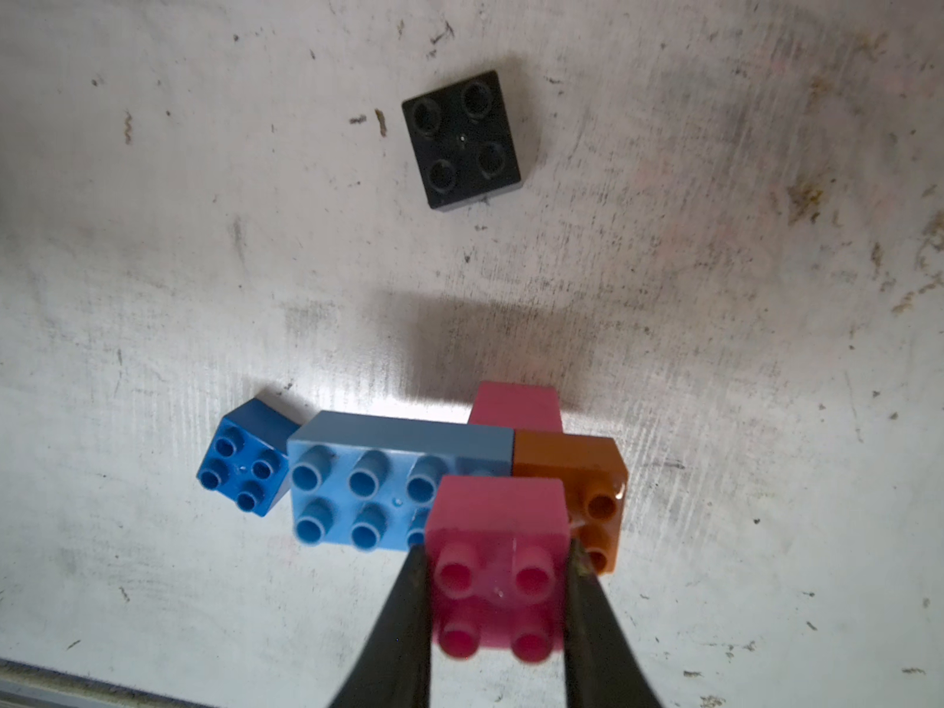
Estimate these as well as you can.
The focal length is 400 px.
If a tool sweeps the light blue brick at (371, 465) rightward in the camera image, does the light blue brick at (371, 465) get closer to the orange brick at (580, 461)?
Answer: yes
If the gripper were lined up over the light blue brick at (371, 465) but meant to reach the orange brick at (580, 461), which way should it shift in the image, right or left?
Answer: right
